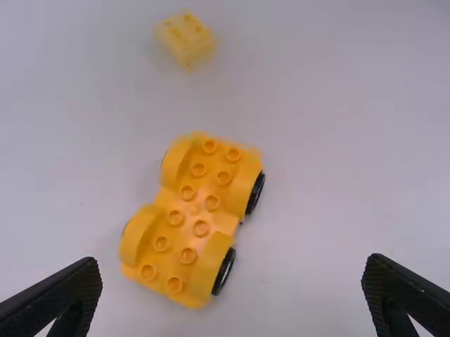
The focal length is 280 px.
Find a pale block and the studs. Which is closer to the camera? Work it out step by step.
Pale block: pixel (186, 39), depth ~ 21.4 cm
Studs: pixel (201, 228), depth ~ 15.6 cm
Compare the depths: 15.6 < 21.4
Answer: studs
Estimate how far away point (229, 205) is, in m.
0.156
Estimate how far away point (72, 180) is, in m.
0.195
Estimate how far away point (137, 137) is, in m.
0.205
